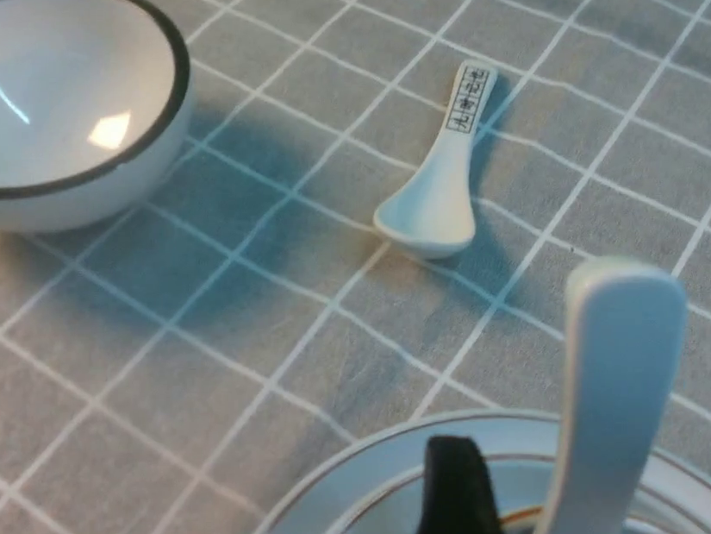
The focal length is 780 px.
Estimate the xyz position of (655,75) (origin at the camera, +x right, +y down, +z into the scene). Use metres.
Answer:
(0.133, -0.085, 0.355)

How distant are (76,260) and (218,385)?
79mm

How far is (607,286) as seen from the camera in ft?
0.380

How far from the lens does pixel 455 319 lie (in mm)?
285

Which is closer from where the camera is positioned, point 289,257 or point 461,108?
point 289,257

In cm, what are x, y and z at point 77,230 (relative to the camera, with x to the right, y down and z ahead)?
(-11.0, -1.4, 30.8)

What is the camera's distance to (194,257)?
0.300 m

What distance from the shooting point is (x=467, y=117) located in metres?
0.330

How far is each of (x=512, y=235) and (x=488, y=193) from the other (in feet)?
0.072

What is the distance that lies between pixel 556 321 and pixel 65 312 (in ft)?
0.590

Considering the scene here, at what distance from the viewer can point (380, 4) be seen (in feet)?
1.261

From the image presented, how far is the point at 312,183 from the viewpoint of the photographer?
322mm

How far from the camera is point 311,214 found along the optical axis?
1.025ft

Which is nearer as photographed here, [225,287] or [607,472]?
[607,472]

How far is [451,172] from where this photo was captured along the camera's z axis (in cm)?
31.3

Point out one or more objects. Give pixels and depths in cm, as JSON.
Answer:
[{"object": "spoon", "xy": [622, 345], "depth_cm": 11.9}]

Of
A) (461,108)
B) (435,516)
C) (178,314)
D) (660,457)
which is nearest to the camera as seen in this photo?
(435,516)

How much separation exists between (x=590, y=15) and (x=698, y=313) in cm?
16.3
